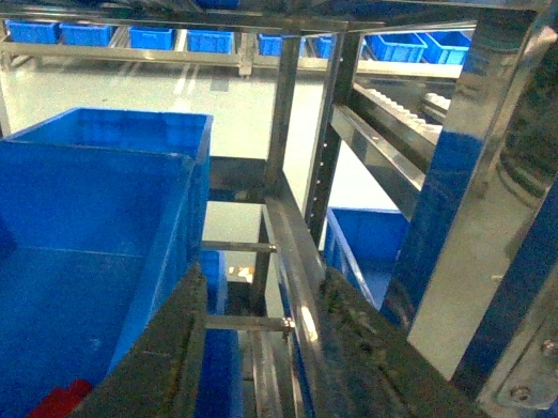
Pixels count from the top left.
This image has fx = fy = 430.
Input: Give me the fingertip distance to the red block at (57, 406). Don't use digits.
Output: thirty-four centimetres
